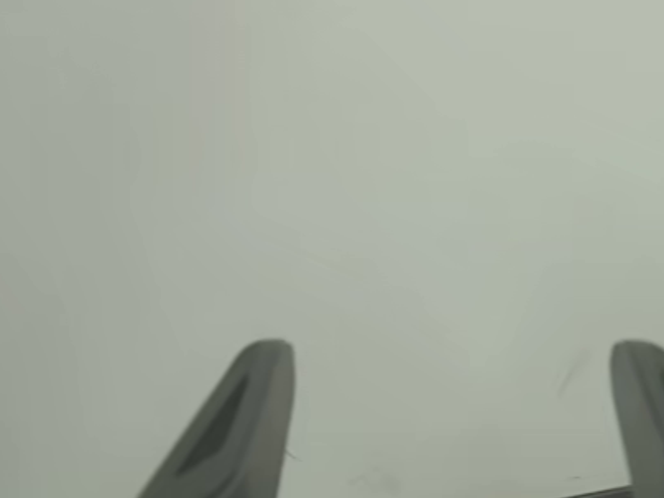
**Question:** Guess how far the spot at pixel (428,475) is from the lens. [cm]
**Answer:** 70.8 cm

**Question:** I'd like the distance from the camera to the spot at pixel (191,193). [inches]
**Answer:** 22.0 in

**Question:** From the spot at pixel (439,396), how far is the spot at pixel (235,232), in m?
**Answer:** 0.226 m

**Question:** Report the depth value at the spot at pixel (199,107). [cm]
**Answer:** 53.5 cm

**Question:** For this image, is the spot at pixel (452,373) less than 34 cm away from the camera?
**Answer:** nope

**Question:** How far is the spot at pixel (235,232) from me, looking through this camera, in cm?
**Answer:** 57.6 cm

